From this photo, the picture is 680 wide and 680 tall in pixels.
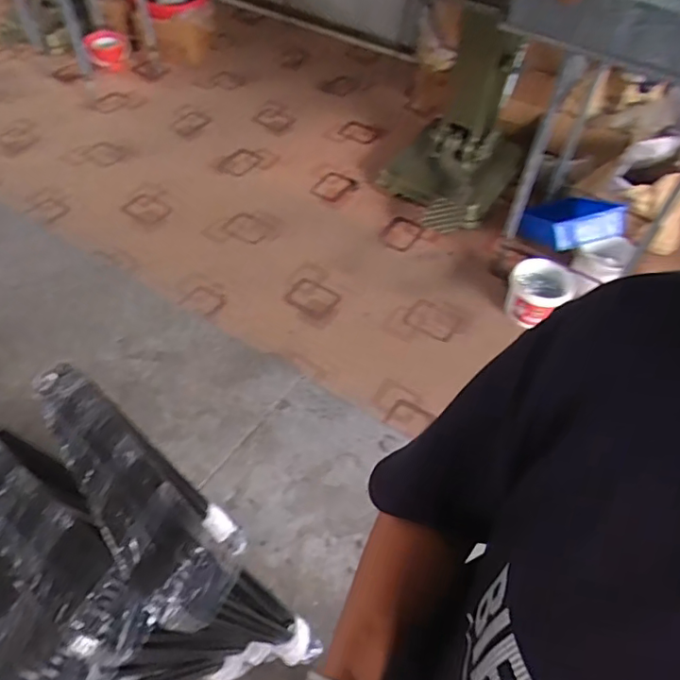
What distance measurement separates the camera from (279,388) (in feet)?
5.515

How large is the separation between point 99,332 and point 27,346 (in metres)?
0.256

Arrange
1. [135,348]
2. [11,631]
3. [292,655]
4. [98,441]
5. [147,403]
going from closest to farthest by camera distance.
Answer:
[11,631]
[98,441]
[292,655]
[147,403]
[135,348]

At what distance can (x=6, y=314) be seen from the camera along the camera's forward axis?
1921mm

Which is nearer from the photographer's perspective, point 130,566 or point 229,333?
point 130,566

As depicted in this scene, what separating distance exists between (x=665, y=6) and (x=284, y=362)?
132.6cm

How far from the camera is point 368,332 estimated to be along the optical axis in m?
1.822

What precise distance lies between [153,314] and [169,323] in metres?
0.071

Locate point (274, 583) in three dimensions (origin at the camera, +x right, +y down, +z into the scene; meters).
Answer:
(-0.157, 0.582, 1.328)

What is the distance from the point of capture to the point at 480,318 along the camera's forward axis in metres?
1.848

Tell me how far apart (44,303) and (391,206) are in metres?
1.342

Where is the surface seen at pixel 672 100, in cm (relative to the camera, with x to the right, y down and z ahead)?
(122.1, -87.8, 203.6)

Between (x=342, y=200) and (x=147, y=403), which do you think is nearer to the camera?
(x=147, y=403)

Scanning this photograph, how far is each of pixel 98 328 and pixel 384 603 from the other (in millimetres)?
1719

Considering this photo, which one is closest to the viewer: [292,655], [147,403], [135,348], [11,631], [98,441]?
[11,631]

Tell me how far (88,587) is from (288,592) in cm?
87.8

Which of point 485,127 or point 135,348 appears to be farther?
point 485,127

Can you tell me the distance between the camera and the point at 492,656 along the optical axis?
24.4cm

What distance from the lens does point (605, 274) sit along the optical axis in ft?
5.969

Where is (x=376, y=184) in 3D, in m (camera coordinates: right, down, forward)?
(0.150, -0.639, 2.284)

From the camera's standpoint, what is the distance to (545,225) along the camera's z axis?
1.755 m

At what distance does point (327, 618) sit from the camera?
4.253 ft

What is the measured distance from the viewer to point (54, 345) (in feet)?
6.053
